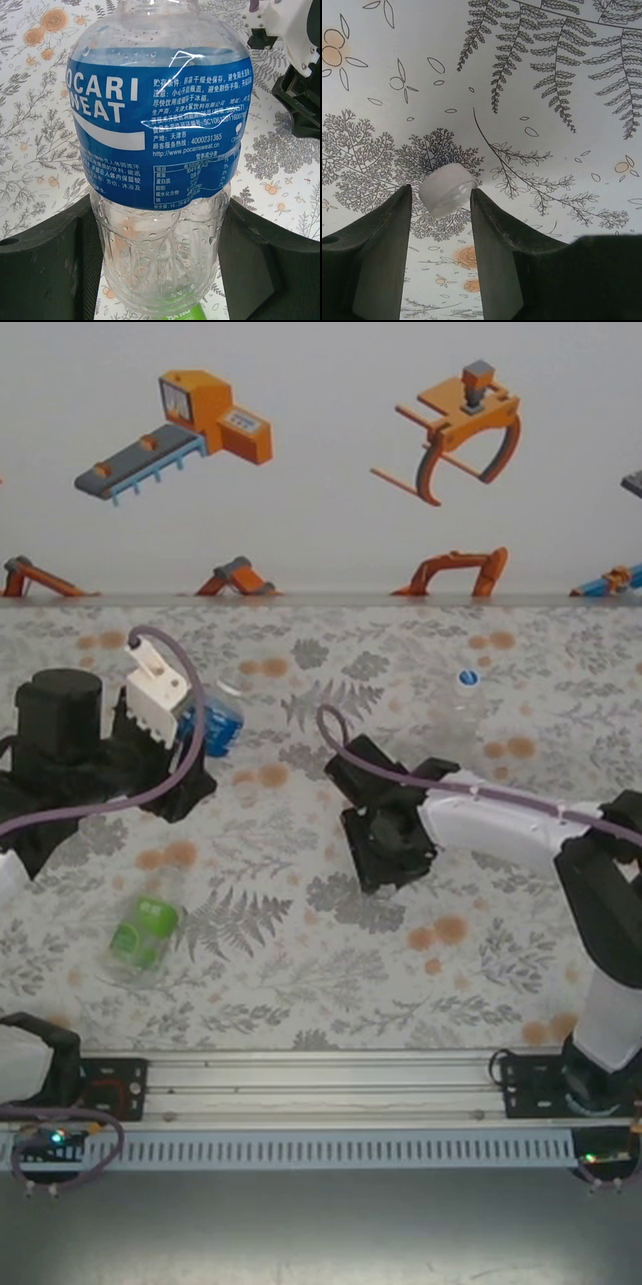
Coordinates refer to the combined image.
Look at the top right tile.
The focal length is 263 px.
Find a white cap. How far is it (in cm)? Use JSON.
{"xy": [447, 191], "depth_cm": 13.2}
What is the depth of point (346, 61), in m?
0.121
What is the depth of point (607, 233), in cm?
17.8
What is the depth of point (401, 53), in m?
0.118
